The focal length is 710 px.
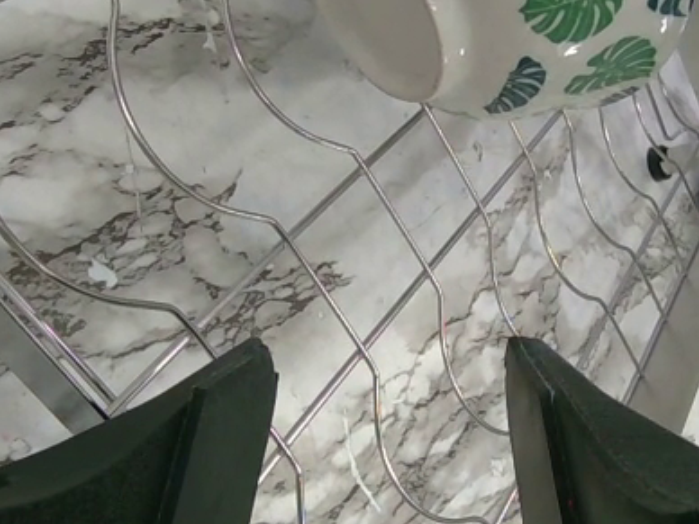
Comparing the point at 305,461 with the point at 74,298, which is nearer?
the point at 74,298

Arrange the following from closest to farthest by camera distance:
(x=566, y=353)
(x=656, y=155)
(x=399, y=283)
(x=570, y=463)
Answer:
(x=570, y=463) < (x=399, y=283) < (x=566, y=353) < (x=656, y=155)

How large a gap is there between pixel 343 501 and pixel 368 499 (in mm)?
12

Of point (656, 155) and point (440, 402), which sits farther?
point (656, 155)

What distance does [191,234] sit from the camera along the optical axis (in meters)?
0.228

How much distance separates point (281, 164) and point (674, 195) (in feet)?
1.055

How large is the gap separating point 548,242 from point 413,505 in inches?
6.11

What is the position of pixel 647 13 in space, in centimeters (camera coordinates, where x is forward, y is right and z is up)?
(16.7, 7.3, 6.1)

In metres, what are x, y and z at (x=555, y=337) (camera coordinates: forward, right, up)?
(0.351, 0.105, -0.038)

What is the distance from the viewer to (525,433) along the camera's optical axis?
121mm

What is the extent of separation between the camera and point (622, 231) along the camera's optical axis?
409mm

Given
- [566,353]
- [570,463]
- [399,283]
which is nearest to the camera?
[570,463]

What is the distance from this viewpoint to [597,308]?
0.381 metres

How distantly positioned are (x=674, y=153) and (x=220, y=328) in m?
0.371

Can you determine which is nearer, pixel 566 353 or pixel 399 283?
pixel 399 283

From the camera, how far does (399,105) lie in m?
0.296

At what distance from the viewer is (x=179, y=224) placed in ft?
0.740

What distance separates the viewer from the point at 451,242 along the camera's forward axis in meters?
0.307

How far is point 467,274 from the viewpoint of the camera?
313 millimetres

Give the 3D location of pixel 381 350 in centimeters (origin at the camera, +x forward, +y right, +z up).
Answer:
(27.5, 1.3, -3.4)

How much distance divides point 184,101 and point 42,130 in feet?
0.150

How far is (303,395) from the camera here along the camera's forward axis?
24.9 cm

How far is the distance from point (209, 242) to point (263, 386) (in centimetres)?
9.8
